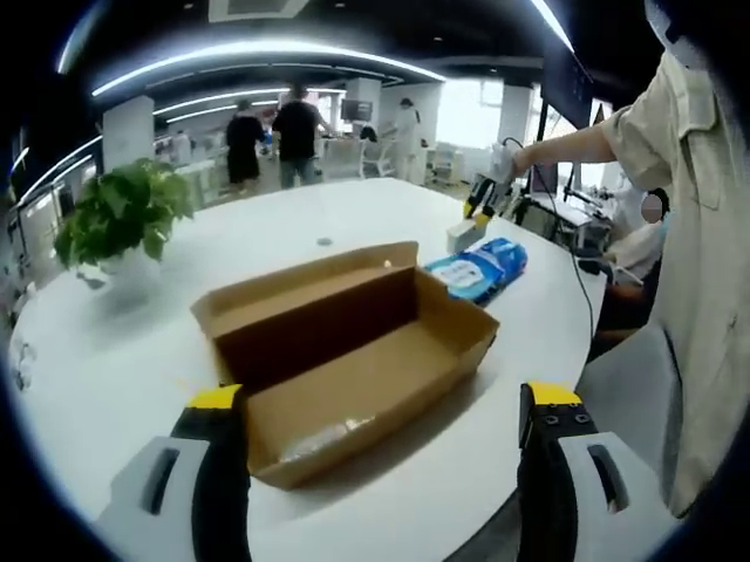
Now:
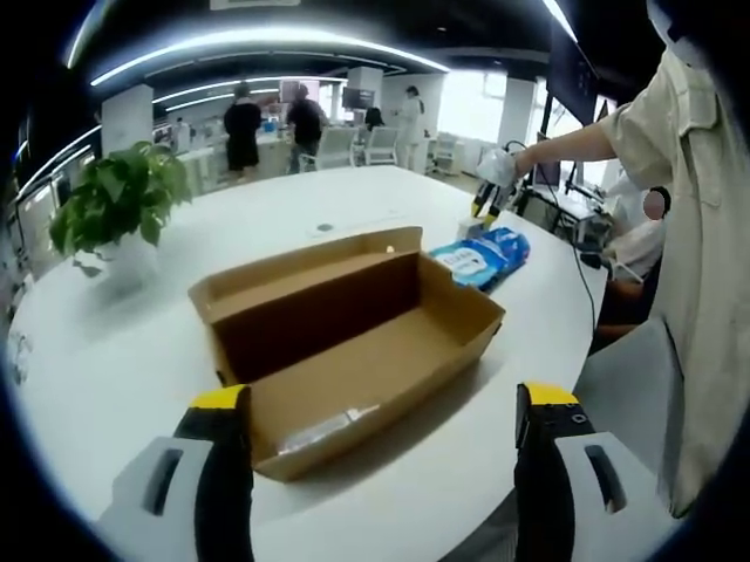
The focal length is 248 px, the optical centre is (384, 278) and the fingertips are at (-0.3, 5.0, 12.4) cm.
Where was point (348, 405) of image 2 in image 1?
[347, 415]
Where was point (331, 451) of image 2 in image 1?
[329, 460]
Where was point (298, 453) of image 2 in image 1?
[297, 461]
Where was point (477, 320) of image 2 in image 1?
[472, 332]
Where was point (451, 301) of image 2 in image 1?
[447, 314]
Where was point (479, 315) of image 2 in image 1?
[474, 328]
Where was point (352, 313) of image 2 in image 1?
[350, 327]
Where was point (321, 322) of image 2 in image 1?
[321, 336]
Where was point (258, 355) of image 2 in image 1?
[259, 369]
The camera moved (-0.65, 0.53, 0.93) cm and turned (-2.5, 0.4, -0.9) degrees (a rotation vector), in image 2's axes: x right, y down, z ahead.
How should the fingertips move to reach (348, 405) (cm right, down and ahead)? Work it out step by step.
Match in image 1: (347, 415)
Lens distortion: too large to triangulate
Depth by eye ≈ 24.3 cm
Right of the camera ≈ -3.9 cm
Down from the camera ≈ 13.8 cm
Offset = (right, down, depth) − fingertips = (-3.9, 13.8, 24.3) − (-0.3, 5.0, 12.4) = (-3.6, 8.8, 11.9) cm
Would the fingertips close on that exact spot? no
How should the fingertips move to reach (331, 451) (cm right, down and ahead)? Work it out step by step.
Match in image 1: (329, 460)
Lens distortion: too large to triangulate
Depth by eye ≈ 16.9 cm
Right of the camera ≈ -4.5 cm
Down from the camera ≈ 14.6 cm
Offset = (right, down, depth) − fingertips = (-4.5, 14.6, 16.9) − (-0.3, 5.0, 12.4) = (-4.2, 9.6, 4.5) cm
Would the fingertips close on that exact spot? no
